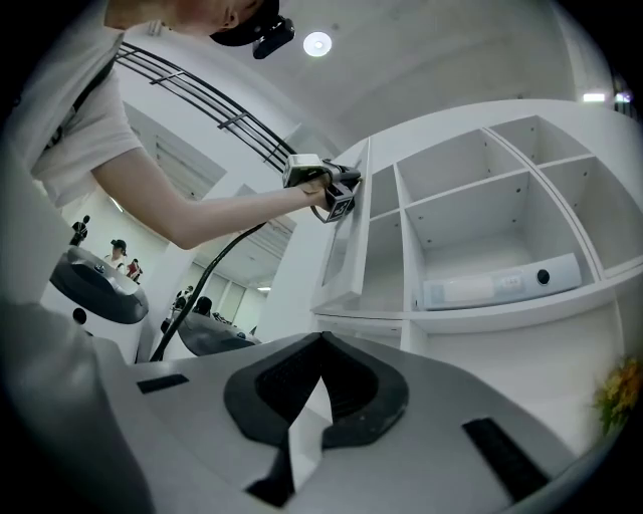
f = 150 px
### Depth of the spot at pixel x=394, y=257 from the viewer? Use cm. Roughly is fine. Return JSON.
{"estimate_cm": 62}

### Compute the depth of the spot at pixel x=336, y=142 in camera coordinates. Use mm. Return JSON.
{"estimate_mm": 3131}

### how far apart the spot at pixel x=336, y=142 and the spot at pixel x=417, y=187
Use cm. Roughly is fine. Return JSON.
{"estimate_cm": 351}

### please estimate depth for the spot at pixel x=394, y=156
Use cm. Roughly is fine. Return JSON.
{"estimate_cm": 104}

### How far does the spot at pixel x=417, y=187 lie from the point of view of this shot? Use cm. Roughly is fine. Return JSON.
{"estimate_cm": 62}

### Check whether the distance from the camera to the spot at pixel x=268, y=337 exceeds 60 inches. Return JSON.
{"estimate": false}

